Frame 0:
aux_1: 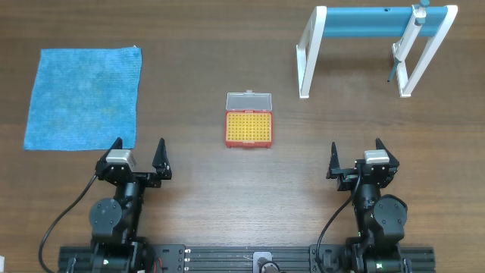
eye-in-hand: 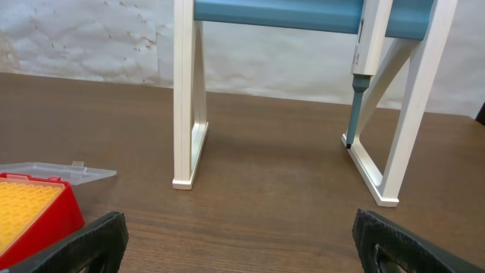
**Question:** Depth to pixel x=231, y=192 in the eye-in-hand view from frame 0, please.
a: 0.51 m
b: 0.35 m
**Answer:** b: 0.35 m

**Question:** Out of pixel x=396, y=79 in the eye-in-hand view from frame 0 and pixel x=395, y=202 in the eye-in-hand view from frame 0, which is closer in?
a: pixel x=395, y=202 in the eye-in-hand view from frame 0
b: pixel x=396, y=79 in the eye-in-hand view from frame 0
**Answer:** a: pixel x=395, y=202 in the eye-in-hand view from frame 0

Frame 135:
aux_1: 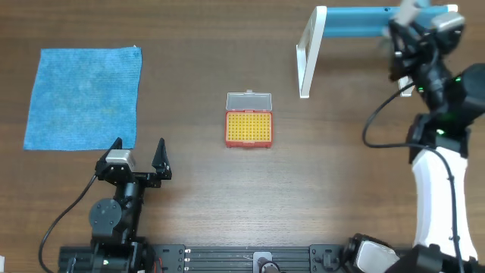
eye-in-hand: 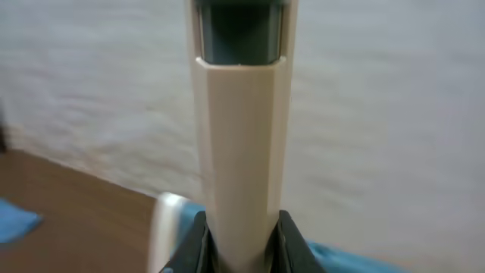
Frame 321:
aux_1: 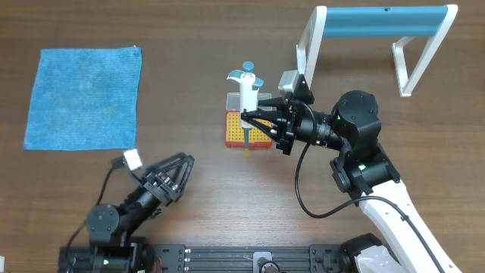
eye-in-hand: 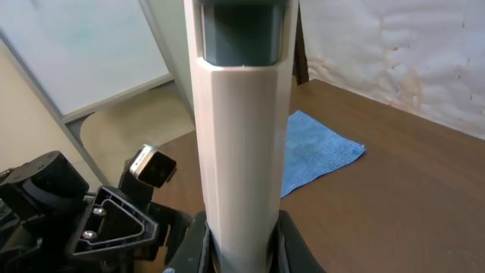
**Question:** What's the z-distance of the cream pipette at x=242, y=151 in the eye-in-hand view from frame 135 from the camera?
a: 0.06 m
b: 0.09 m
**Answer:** a: 0.06 m

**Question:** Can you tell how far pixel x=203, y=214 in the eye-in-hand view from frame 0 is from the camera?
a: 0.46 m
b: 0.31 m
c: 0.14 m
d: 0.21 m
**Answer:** b: 0.31 m

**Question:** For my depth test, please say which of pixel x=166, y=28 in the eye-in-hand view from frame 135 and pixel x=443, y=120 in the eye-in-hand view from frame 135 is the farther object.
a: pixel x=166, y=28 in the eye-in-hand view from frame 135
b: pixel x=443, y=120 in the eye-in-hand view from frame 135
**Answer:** a: pixel x=166, y=28 in the eye-in-hand view from frame 135

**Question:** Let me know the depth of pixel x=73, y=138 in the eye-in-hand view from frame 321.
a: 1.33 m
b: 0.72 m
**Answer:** a: 1.33 m

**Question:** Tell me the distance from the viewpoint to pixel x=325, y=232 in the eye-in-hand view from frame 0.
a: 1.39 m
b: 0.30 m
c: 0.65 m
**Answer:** b: 0.30 m

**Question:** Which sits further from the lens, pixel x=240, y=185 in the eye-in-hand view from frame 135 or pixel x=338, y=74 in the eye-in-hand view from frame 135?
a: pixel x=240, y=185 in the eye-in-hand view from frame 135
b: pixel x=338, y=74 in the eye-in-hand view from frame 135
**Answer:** b: pixel x=338, y=74 in the eye-in-hand view from frame 135

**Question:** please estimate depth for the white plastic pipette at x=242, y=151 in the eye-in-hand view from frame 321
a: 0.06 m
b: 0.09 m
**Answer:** a: 0.06 m

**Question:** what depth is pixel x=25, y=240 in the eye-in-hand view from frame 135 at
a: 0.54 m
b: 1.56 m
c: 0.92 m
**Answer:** a: 0.54 m

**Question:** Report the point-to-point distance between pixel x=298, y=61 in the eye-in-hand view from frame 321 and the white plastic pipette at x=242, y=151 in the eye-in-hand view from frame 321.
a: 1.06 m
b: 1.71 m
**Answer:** a: 1.06 m

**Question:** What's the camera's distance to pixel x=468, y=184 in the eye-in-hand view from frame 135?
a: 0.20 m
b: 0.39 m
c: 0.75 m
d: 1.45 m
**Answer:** b: 0.39 m

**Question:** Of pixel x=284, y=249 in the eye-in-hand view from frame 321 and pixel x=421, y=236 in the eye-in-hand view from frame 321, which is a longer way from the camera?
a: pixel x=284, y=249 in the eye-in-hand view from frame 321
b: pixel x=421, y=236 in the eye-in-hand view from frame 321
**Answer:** b: pixel x=421, y=236 in the eye-in-hand view from frame 321

